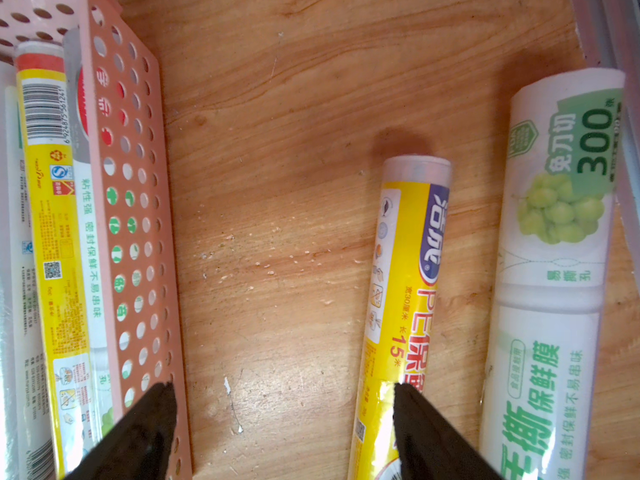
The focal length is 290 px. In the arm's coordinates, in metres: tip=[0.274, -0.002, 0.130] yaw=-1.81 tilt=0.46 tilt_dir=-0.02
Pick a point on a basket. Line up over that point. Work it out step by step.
Basket: at (163, 255)
Going straight down, the gripper lands at: (308, 309)
Gap right in the image ≈ -0.102 m
Gap up in the image ≈ 0.037 m
Image right, in the arm's axes = (cos(yaw), sin(yaw)) = (cos(-1.81), sin(-1.81)) = (-0.237, -0.972)
Image up, in the arm's axes = (-sin(yaw), cos(yaw)) = (0.972, -0.237)
Move = gap right × image right + gap up × image up = -0.102 × (-0.237, -0.972) + 0.037 × (0.972, -0.237) = (0.060, 0.090) m
Goal = tip + move = (0.274, -0.002) + (0.060, 0.090) = (0.334, 0.088) m
Length of the move = √(0.060² + 0.090²) = 0.108 m
Lined up to begin with (within 0.02 m)? 0.108 ≥ 0.02, so no
